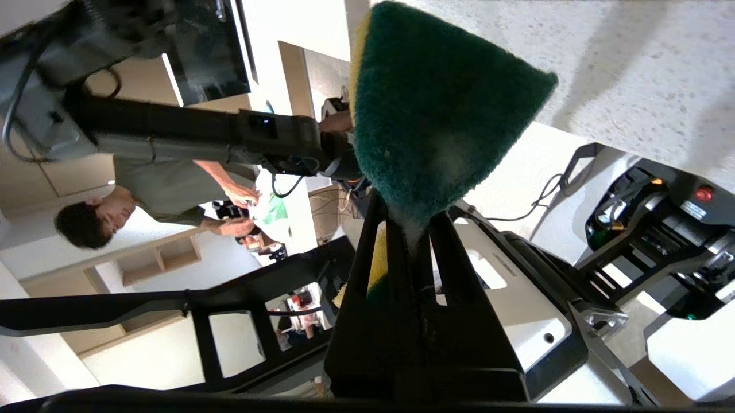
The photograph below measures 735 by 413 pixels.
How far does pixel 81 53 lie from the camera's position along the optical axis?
381 millimetres

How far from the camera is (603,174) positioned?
0.94 m

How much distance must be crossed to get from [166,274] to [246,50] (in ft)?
15.11

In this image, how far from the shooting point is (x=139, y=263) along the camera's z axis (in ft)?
16.12

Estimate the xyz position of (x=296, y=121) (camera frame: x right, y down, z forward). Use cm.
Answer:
(-11.2, -13.1, 57.1)

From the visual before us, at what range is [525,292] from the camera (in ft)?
1.41

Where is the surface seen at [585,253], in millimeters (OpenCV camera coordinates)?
(621, 133, 1052)

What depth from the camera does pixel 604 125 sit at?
10.95 inches

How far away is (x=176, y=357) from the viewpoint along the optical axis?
3641 millimetres

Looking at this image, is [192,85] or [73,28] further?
[192,85]

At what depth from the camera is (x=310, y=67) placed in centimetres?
346.8

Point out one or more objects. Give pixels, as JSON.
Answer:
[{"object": "sponge", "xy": [436, 109]}]

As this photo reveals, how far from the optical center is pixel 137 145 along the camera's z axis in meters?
0.47

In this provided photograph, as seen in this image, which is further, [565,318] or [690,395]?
[690,395]

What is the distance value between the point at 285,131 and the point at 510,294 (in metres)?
0.38

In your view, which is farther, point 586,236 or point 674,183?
point 586,236

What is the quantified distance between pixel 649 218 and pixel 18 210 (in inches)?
156.02

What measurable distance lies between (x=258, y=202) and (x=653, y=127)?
157.5cm
